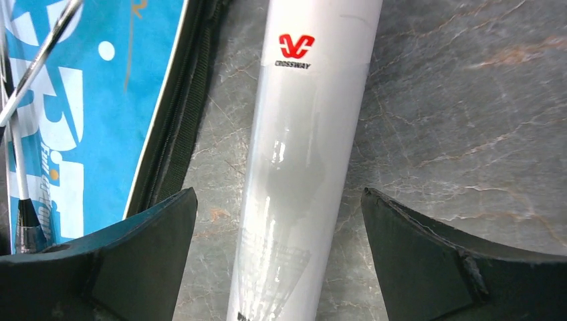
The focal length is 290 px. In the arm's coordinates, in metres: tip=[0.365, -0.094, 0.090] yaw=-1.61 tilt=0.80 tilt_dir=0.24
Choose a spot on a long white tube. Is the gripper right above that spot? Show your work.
Long white tube: pixel (319, 36)
Where the gripper would land: (286, 188)
Offset right in the image ≈ 0.018 m
Offset up in the image ≈ 0.080 m
Image right, in the arm's axes = (cos(yaw), sin(yaw)) = (cos(-1.61), sin(-1.61)) = (-0.039, -0.999)
Image up, in the arm's axes = (-sin(yaw), cos(yaw)) = (0.999, -0.039)
Move = offset right · image right + offset up · image up = 0.018 · (-0.039, -0.999) + 0.080 · (0.999, -0.039) = (0.079, -0.021) m
Target = tip + move = (0.365, -0.094) + (0.079, -0.021) = (0.444, -0.115) m
Distance to move = √(0.079² + (-0.021)²) = 0.082 m
Lined up (within 0.02 m)? 0.082 ≥ 0.02, so no
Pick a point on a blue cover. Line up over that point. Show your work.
Blue cover: pixel (87, 107)
Where the gripper would land: (286, 188)
Offset right in the image ≈ -0.202 m
Offset up in the image ≈ 0.052 m
Image right, in the arm's axes = (cos(yaw), sin(yaw)) = (cos(-1.61), sin(-1.61)) = (-0.039, -0.999)
Image up, in the arm's axes = (-sin(yaw), cos(yaw)) = (0.999, -0.039)
Move = offset right · image right + offset up · image up = -0.202 · (-0.039, -0.999) + 0.052 · (0.999, -0.039) = (0.060, 0.200) m
Target = tip + move = (0.365, -0.094) + (0.060, 0.200) = (0.425, 0.106) m
Distance to move = √(0.060² + 0.200²) = 0.209 m
Lined up already (within 0.02 m)? 0.209 ≥ 0.02, so no
